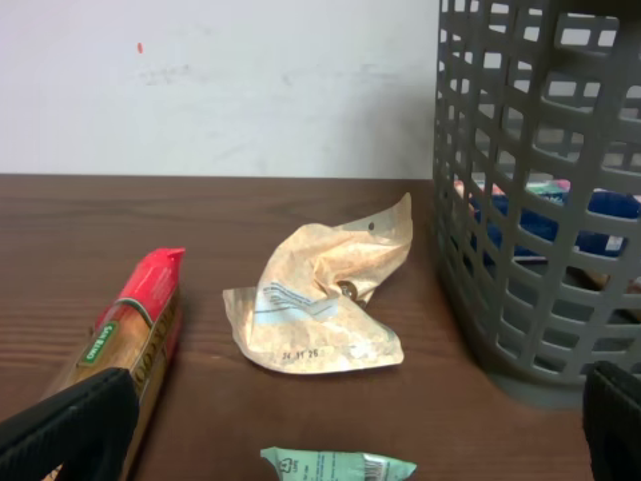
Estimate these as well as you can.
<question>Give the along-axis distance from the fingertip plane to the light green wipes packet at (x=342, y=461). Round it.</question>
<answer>That'd be 8 cm.</answer>
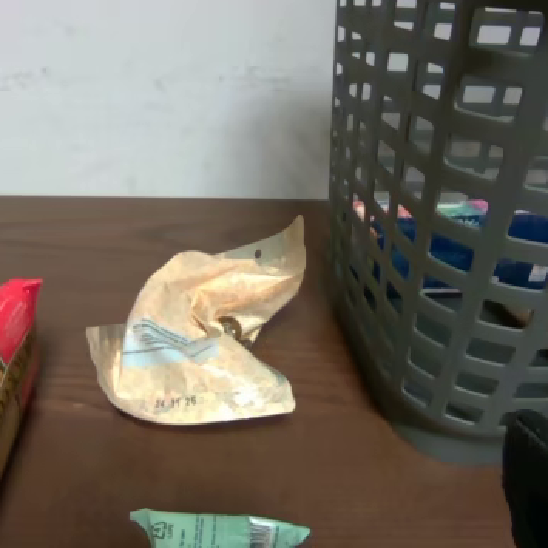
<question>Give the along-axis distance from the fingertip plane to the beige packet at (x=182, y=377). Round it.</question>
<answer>That'd be 17 cm.</answer>
